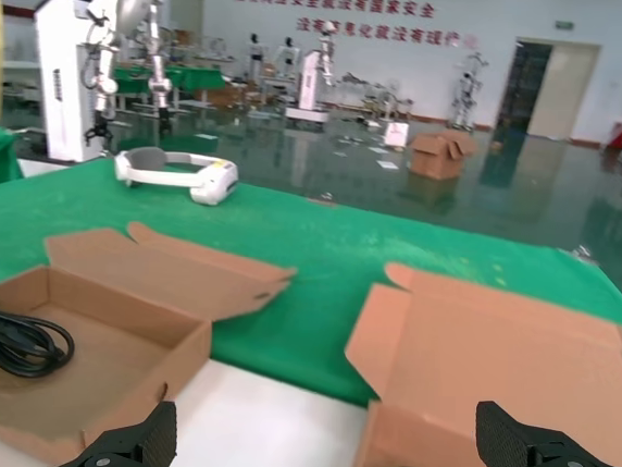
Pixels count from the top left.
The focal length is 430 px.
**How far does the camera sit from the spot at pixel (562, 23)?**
5.32 m.

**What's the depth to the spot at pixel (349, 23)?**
6.12 m.

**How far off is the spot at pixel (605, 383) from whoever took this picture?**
0.41 m.

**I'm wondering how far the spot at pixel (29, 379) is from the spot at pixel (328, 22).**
6.27 m.

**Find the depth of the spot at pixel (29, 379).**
0.41 m.

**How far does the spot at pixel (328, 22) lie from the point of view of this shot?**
5.87 m.

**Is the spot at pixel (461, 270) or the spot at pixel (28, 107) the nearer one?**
The spot at pixel (461, 270).

